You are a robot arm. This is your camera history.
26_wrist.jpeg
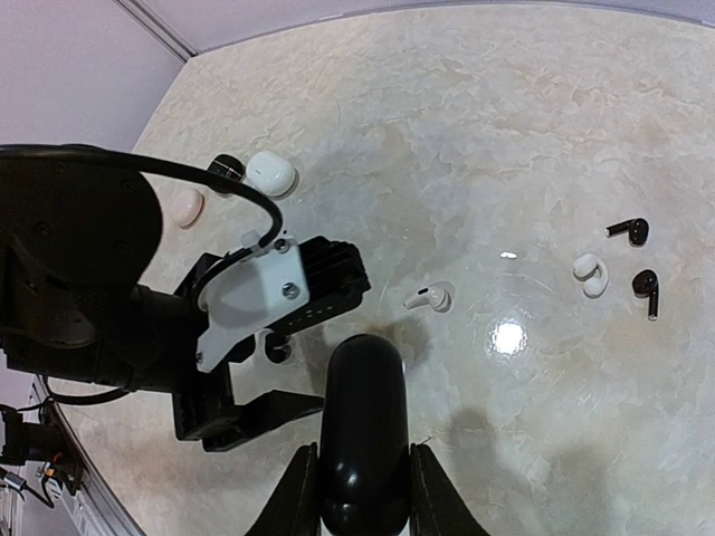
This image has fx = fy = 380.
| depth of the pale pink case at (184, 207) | 42 cm |
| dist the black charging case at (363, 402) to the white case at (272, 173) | 31 cm |
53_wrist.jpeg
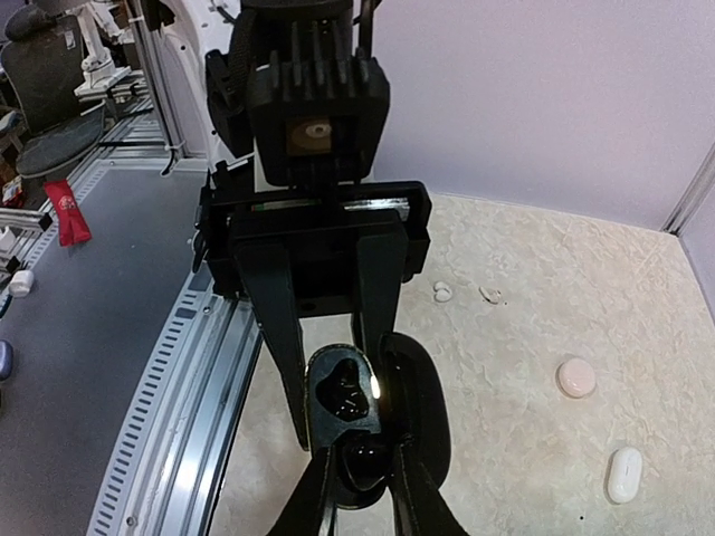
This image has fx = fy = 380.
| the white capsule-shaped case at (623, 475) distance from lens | 30 cm |
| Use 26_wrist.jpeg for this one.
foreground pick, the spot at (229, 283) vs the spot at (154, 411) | the spot at (229, 283) |
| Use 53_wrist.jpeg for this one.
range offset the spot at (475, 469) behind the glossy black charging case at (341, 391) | 23 cm |
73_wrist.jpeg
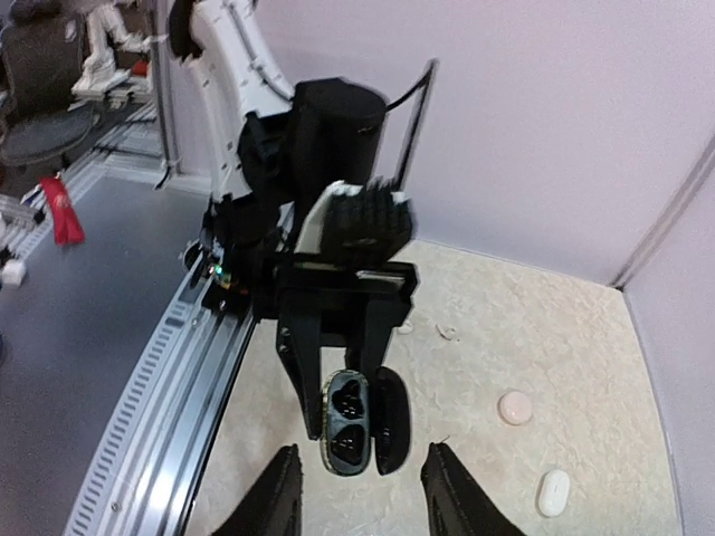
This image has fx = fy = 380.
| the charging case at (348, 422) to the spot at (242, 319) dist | 38 cm |
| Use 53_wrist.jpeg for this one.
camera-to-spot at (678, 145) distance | 49 cm |
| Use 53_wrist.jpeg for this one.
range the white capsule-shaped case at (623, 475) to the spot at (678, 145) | 55 cm |
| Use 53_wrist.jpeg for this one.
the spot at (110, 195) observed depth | 62 cm |
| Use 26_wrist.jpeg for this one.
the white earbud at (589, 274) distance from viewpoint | 22 cm |
